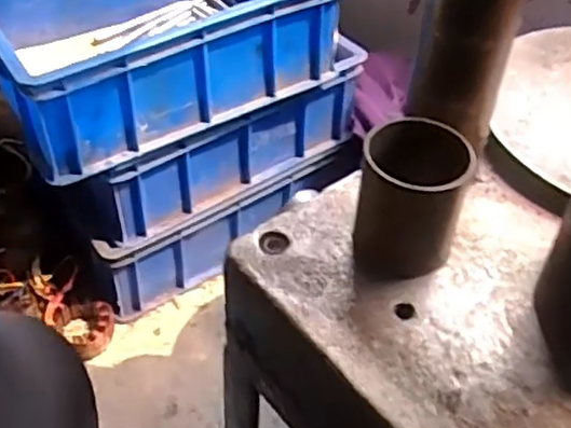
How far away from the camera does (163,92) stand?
77.5 cm

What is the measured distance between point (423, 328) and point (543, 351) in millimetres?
74

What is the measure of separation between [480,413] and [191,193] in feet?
1.77

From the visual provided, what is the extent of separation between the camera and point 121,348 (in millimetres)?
955

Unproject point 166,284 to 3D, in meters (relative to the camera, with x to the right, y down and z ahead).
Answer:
(-0.162, 0.094, 0.988)

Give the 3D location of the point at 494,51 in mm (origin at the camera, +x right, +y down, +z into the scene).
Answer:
(141, -110, 475)

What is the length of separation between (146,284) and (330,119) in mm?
340

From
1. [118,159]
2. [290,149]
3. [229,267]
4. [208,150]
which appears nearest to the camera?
[229,267]

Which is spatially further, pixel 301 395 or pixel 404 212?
pixel 301 395

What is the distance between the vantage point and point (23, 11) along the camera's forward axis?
936 millimetres

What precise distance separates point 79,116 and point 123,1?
314mm

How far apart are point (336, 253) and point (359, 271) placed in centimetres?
2.3

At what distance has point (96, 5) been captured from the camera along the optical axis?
962mm

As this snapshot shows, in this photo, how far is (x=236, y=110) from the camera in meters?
0.84

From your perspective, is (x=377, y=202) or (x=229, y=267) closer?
(x=377, y=202)

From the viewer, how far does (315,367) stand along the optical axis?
0.54 metres

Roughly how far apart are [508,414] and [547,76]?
32.6 centimetres

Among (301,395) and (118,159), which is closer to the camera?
(301,395)

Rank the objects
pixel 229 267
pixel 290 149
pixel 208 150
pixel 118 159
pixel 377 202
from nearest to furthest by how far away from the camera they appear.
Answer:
pixel 377 202
pixel 229 267
pixel 118 159
pixel 208 150
pixel 290 149

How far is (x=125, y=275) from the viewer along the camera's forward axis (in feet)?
3.05

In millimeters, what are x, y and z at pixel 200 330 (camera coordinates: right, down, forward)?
(-116, 156, 993)

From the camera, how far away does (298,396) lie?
54.4cm

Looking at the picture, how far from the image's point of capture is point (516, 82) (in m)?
0.61
